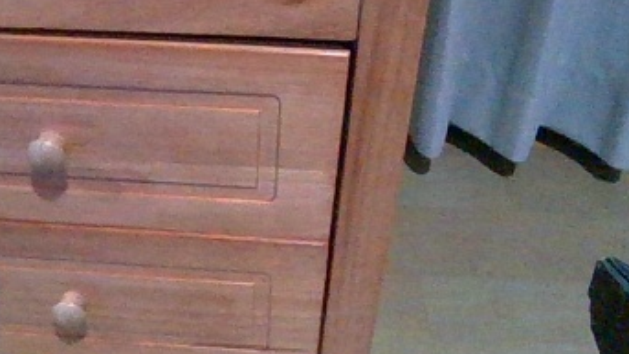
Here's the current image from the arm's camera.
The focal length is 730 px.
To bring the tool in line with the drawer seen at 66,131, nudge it left.
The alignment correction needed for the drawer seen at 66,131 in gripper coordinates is 11.7 centimetres to the left and 18.0 centimetres down.
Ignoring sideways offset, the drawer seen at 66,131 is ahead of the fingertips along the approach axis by 34.3 centimetres.
